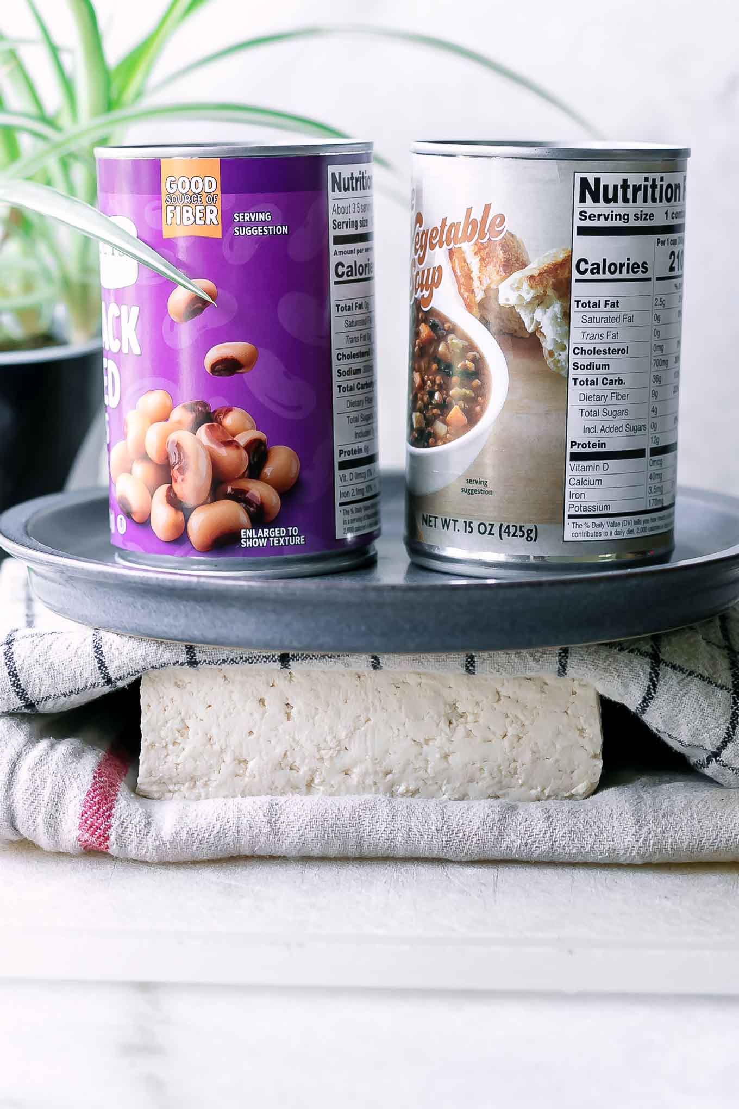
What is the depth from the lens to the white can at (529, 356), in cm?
67.1
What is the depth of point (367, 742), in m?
0.680
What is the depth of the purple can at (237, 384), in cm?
67.3
